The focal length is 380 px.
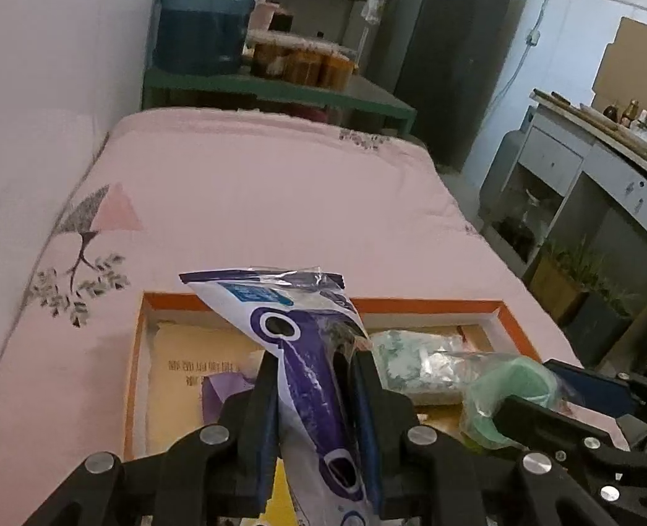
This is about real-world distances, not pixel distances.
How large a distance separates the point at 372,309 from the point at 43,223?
0.318m

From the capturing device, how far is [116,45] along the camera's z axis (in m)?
0.488

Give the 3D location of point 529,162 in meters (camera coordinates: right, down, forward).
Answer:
(0.855, -0.416, 1.370)

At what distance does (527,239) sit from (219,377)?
5.206ft

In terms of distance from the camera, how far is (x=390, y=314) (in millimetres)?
291

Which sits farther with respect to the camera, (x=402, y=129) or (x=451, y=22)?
(x=451, y=22)

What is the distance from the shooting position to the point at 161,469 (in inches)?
2.44

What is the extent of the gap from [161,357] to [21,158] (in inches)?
8.15

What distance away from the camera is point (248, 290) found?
121 millimetres

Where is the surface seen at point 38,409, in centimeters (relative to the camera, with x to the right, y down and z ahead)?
(-17.3, 8.9, 17.0)

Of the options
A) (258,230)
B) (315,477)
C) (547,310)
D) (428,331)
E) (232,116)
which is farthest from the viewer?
(547,310)

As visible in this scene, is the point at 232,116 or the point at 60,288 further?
the point at 232,116

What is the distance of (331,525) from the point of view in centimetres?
8.2

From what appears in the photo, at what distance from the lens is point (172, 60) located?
34.88 inches

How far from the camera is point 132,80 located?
0.680m

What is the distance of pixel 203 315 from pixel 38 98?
0.251 meters

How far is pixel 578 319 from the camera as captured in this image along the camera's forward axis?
3.816 feet

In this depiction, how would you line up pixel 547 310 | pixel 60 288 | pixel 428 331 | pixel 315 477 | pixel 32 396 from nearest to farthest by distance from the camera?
1. pixel 315 477
2. pixel 32 396
3. pixel 60 288
4. pixel 428 331
5. pixel 547 310

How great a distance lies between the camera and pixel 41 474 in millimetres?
141

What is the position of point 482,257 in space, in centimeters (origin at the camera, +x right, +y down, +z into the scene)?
(20.4, -0.7, 45.9)

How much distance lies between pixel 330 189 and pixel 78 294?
329 millimetres

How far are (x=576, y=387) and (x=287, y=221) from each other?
1.037 feet

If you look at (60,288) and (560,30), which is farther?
(560,30)
